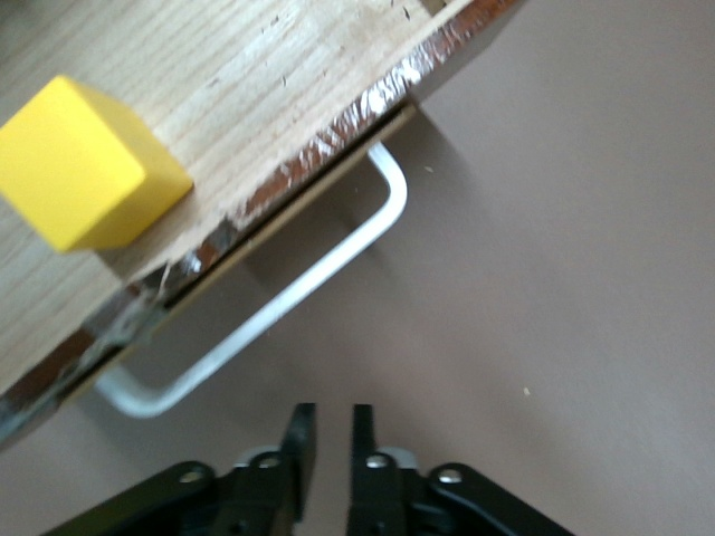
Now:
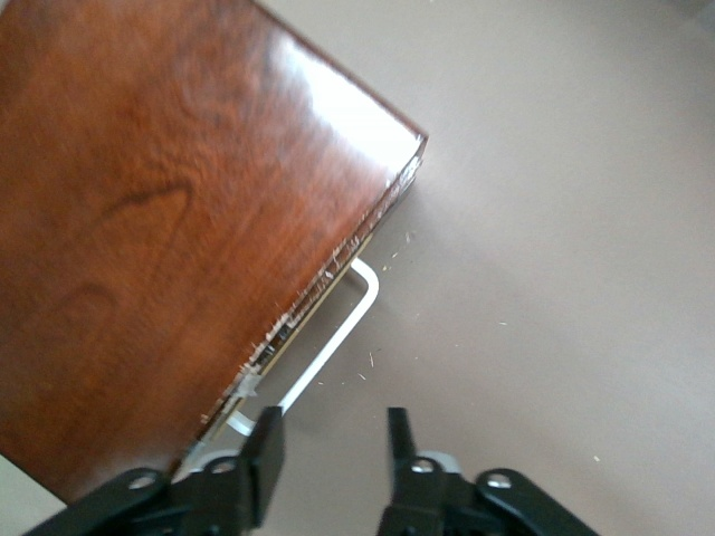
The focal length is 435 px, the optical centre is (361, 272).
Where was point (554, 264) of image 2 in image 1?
[514, 96]
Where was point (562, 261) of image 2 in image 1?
[526, 95]
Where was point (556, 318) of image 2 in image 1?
[504, 178]
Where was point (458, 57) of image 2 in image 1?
out of view
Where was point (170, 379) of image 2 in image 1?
out of view
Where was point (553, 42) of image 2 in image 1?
out of view
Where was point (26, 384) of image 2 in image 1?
out of view
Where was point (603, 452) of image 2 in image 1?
[534, 385]
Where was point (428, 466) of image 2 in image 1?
on the gripper
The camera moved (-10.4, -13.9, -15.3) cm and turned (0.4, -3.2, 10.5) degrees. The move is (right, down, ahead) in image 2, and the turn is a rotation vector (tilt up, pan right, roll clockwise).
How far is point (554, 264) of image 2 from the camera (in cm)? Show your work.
Match in image 1: (514, 96)
Lens distortion: small
Corrected for the turn = (514, 96) rotated by (-0.4, 3.2, -10.5) degrees = (506, 69)
Disparity in y = 69 − 264 = -195 px
Pixels from centre = 69 − 272 = -203 px
Depth = (focal length × move down − pixels from centre × move ahead) / disparity = (435 × (-13.9) − (-203) × (-15.3)) / (-195) = (-6046.5 − 3105.9) / (-195) = -9152.4 / (-195) = 46.9 cm
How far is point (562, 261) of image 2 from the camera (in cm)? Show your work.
Match in image 1: (526, 95)
Lens distortion: small
Corrected for the turn = (526, 95) rotated by (-0.4, 3.2, -10.5) degrees = (518, 65)
Disparity in y = 65 − 261 = -196 px
Pixels from centre = 65 − 272 = -207 px
Depth = (focal length × move down − pixels from centre × move ahead) / disparity = (435 × (-13.9) − (-207) × (-15.3)) / (-196) = (-6046.5 − 3167.1) / (-196) = -9213.6 / (-196) = 47.0 cm
